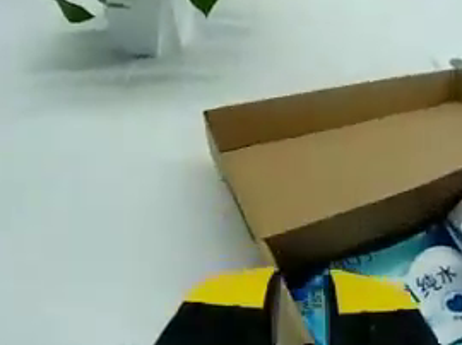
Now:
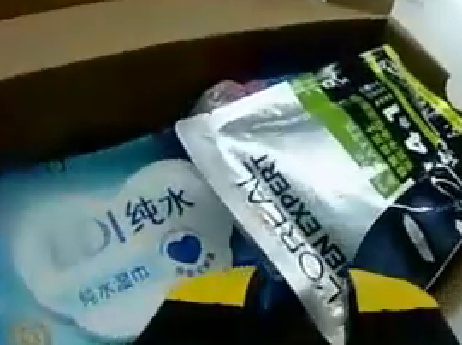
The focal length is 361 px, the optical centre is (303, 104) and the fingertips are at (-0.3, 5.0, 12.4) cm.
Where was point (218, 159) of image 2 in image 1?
out of view
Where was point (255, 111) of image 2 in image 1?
out of view
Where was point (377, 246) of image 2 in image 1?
out of view
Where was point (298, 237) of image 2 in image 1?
out of view
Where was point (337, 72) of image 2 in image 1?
out of view
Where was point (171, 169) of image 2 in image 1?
[440, 253]
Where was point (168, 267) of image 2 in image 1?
[448, 316]
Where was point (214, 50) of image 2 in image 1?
out of view
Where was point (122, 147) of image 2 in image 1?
[407, 241]
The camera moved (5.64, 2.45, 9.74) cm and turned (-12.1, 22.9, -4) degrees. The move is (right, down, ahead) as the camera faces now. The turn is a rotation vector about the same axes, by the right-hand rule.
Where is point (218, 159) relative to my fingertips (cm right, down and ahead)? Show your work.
Match in image 1: out of view, so can't triangulate
Depth ≈ 13.8 cm
Right of the camera ≈ -3.4 cm
Down from the camera ≈ 2.2 cm
Offset = (right, down, depth) − fingertips = (-3.4, 2.2, 13.8) − (-0.3, 5.0, 12.4) = (-3.1, -2.8, 1.4) cm
Between the fingers? no
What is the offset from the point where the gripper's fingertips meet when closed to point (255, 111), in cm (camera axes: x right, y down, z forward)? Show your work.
Match in image 1: out of view, so can't triangulate
Depth ≈ 15.8 cm
Right of the camera = (x − centre x) × depth / focal length = (255 − 303) × 15.8 / 361 = -2.1 cm
Down from the camera = (y − centre y) × depth / focal length = (111 − 104) × 15.8 / 361 = 0.3 cm
Offset = (right, down, depth) − fingertips = (-2.1, 0.3, 15.8) − (-0.3, 5.0, 12.4) = (-1.8, -4.7, 3.4) cm
Between the fingers? no
